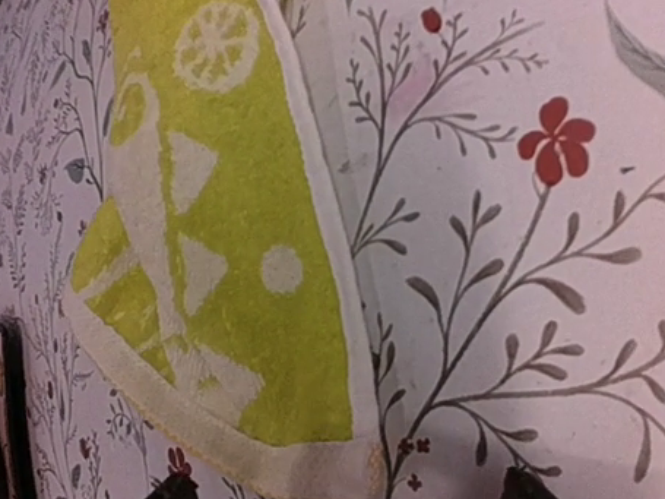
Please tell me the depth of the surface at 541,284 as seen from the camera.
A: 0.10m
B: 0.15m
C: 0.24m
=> A
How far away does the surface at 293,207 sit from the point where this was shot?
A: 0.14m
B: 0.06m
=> A
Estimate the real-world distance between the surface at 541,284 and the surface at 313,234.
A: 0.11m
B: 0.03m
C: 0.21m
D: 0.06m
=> D
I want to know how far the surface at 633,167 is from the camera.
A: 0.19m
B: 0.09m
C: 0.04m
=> B
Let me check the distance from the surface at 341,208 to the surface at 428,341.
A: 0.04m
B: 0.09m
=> A
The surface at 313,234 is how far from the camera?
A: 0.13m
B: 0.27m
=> A
